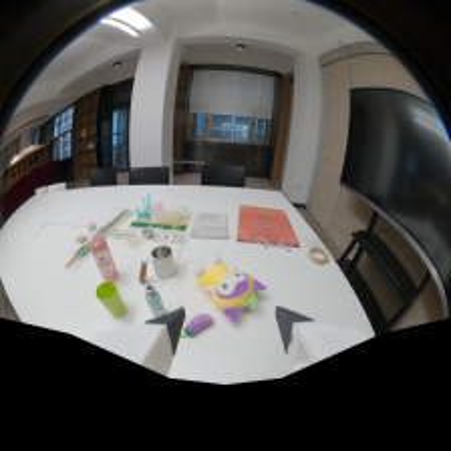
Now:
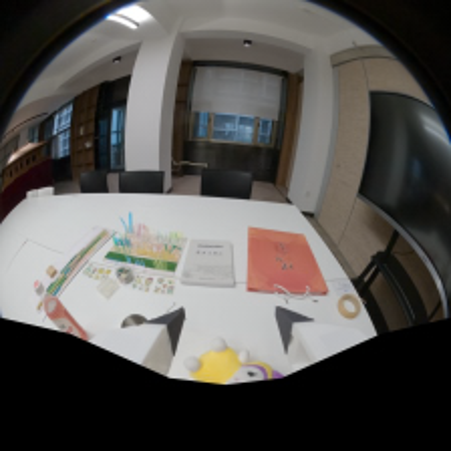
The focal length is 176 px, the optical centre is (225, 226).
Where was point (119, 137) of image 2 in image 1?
[120, 139]
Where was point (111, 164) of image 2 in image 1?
[113, 164]
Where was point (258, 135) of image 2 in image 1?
[254, 134]
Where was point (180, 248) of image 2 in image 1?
[188, 218]
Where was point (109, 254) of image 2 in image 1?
[133, 223]
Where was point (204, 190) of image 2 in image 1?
[204, 181]
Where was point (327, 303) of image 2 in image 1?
[299, 253]
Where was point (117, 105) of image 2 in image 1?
[118, 108]
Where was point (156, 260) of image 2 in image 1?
[171, 225]
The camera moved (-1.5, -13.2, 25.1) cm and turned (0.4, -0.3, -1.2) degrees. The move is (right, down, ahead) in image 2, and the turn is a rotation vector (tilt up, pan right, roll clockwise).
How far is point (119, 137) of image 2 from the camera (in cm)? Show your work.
Same point in image 1: (120, 139)
Lens distortion: too large to triangulate
Depth by eye ≈ 414.6 cm
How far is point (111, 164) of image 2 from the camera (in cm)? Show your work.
Same point in image 1: (113, 164)
Lens distortion: too large to triangulate
Depth by eye ≈ 454.8 cm
